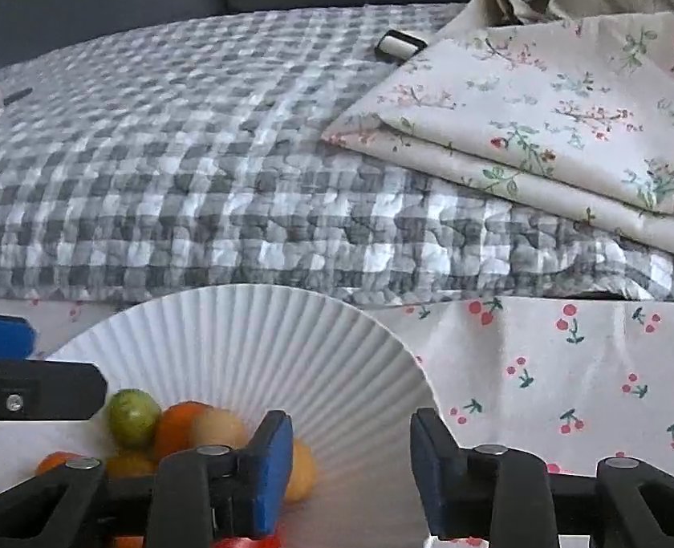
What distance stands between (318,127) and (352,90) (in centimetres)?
7.3

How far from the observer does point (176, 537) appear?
0.069 m

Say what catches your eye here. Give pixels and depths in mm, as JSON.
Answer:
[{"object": "cherry-print cloth", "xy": [671, 391], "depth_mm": 232}]

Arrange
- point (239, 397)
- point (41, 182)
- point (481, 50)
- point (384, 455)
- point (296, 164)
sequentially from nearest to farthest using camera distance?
point (384, 455), point (239, 397), point (296, 164), point (41, 182), point (481, 50)

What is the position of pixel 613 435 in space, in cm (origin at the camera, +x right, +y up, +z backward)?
(11.8, -6.9, -23.1)

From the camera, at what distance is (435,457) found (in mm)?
104

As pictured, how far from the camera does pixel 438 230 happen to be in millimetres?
317

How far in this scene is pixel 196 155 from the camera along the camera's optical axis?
0.394 m

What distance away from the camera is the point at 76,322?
36.1cm

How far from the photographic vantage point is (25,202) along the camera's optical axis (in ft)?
1.327

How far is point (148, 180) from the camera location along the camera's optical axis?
0.383m

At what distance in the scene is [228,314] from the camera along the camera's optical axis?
29.5 cm

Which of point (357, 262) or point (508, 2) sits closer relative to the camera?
point (357, 262)

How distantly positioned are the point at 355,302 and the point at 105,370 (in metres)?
0.133

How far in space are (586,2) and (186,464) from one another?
0.515m

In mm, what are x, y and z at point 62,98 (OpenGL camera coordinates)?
(-296, 189, -578)

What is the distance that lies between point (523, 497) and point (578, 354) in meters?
0.198
